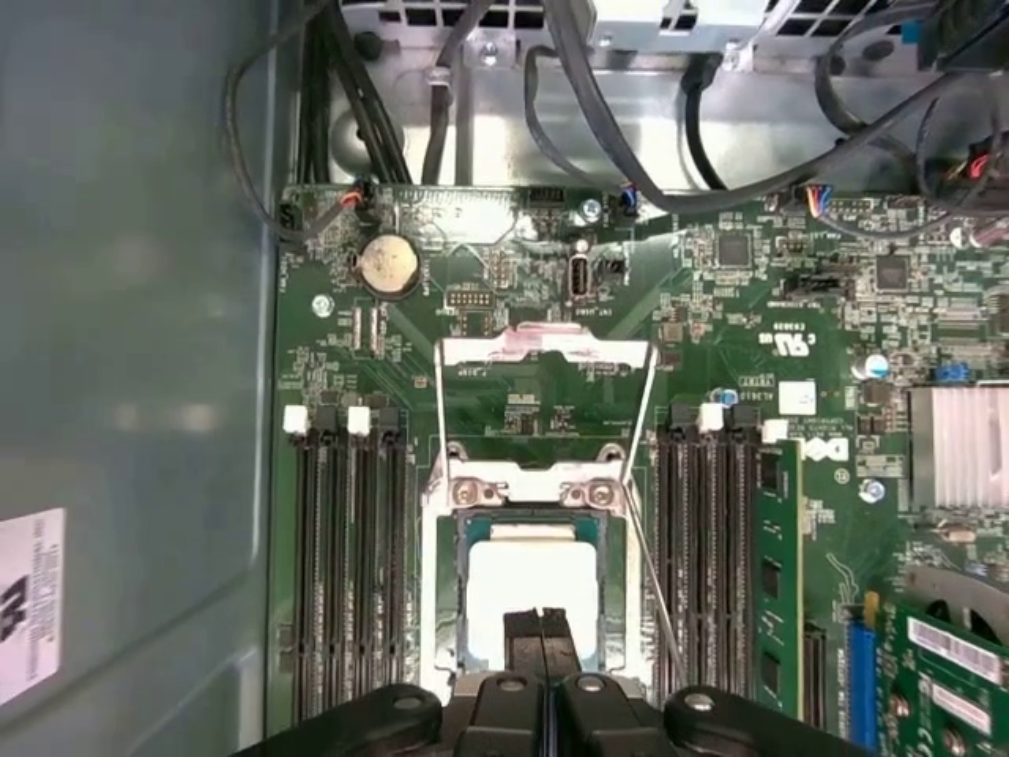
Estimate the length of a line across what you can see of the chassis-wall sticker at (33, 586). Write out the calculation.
Actual span ≈ 3.0 cm
Endpoints: (33, 514), (33, 686)
Apparent span = 686 − 514 = 172 px
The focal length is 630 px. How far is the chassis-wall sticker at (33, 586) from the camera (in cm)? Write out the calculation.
Distance = focal length × actual span / apparent span = 630 × 3.0 / 172 = 11.0 cm
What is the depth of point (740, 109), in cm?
24.1
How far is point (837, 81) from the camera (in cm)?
24.3
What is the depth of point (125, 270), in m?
0.133
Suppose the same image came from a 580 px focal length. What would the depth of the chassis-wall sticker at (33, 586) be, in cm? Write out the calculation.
Distance = focal length × actual span / apparent span = 580 × 3.0 / 172 = 10.1 cm
